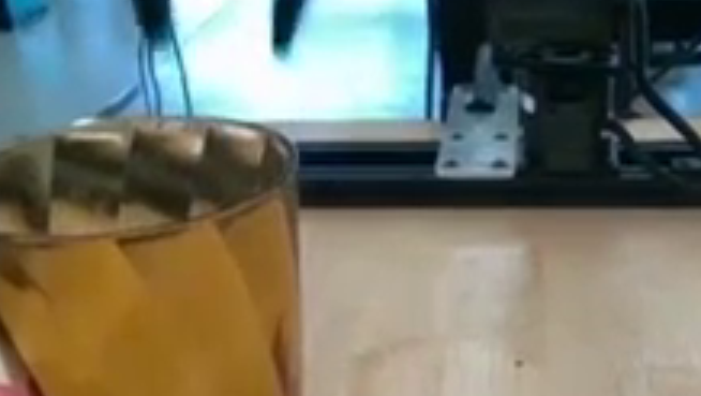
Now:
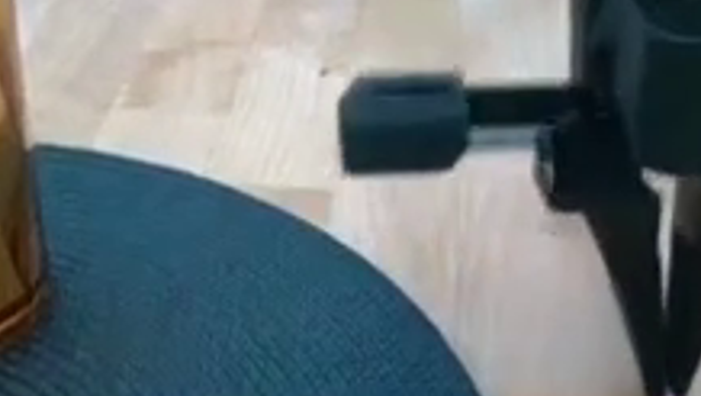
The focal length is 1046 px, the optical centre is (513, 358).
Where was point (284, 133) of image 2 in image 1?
out of view
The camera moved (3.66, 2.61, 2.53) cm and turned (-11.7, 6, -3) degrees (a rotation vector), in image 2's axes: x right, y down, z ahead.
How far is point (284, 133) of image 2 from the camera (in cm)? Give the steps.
Match in image 1: out of view, so can't triangulate
Depth by eye ≈ 41.8 cm
